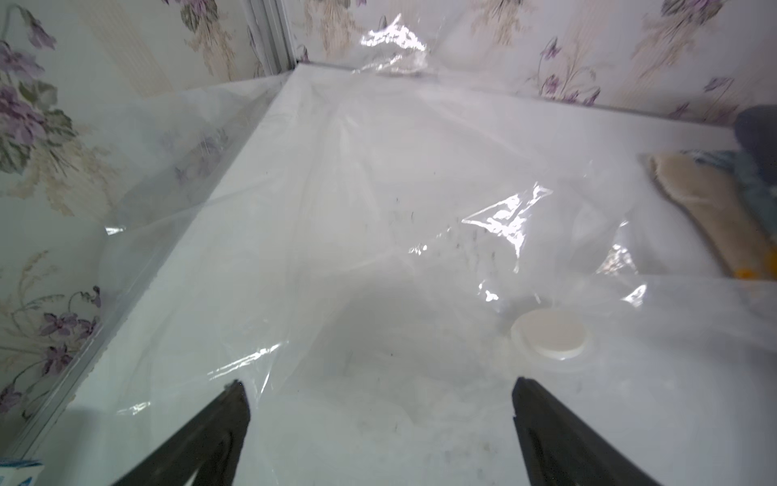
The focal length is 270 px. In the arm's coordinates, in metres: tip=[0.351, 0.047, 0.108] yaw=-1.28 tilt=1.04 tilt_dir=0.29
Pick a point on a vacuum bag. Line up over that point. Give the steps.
Vacuum bag: pixel (379, 211)
Where the gripper would land: (386, 408)
Offset right in the image ~ -0.005 m
Offset up in the image ~ 0.161 m
Image right, in the arm's axes = (cos(yaw), sin(yaw)) = (cos(-1.28), sin(-1.28)) = (0.287, -0.958)
Image up, in the arm's axes = (-sin(yaw), cos(yaw)) = (0.958, 0.287)
Move = offset right * image right + offset up * image up = -0.005 * (0.287, -0.958) + 0.161 * (0.958, 0.287) = (0.153, 0.051) m
Target = tip + move = (0.351, 0.047) + (0.153, 0.051) = (0.504, 0.098) m
Length of the move = sqrt(0.153**2 + 0.051**2) = 0.161 m
Already lined up (within 0.02 m)? 0.161 >= 0.02, so no
